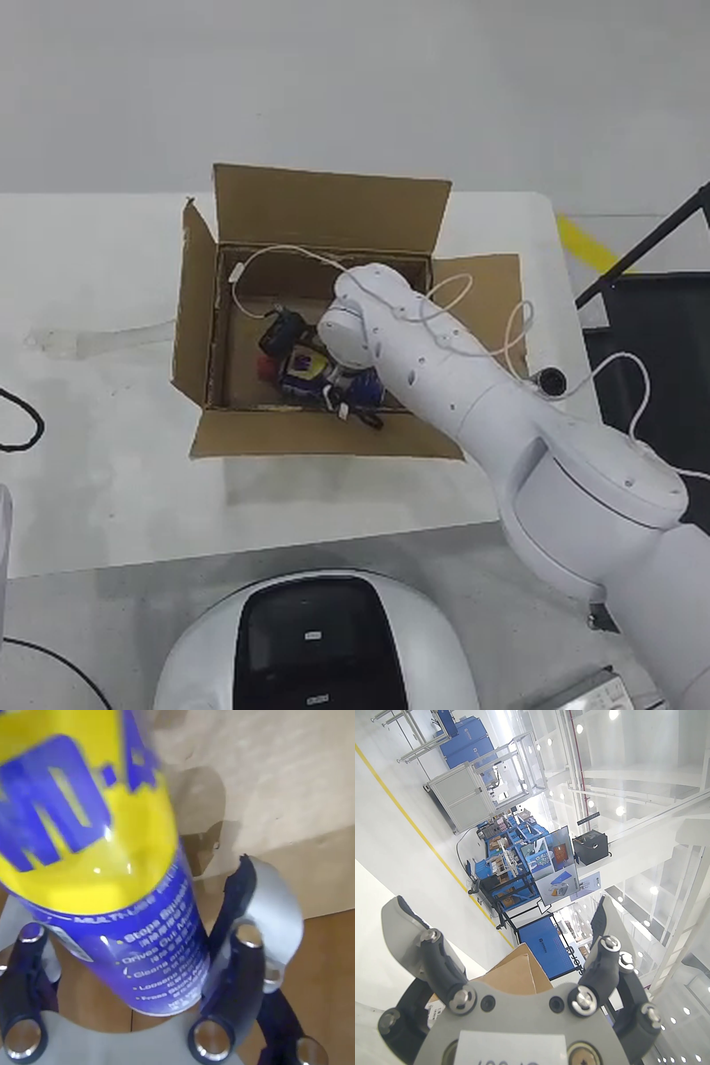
[request] quick q: the spot at pixel (352, 929) under 38cm from the cam? (Y/N)
[reply] Y
[request] Measure how far the spot at pixel (211, 731) and the spot at pixel (215, 800) are from each other. Answer in cm.
[reply] 2.9cm
[request] In this photo, does the spot at pixel (117, 1011) lie less than 26cm from the point the shot was taken from? (Y/N)
[reply] Y
[request] What depth would a depth sensor at the camera report for the spot at pixel (298, 784) in cm?
[reply] 10.9cm
[request] Estimate the distance from the camera to the spot at pixel (215, 800). Answer in cm.
[reply] 11.2cm
[request] Which has more distance from the camera: the spot at pixel (23, 971) or the spot at pixel (322, 928)?
[reply] the spot at pixel (322, 928)
[request] Depth estimate for the spot at pixel (211, 731), please. Answer in cm.
[reply] 9.0cm
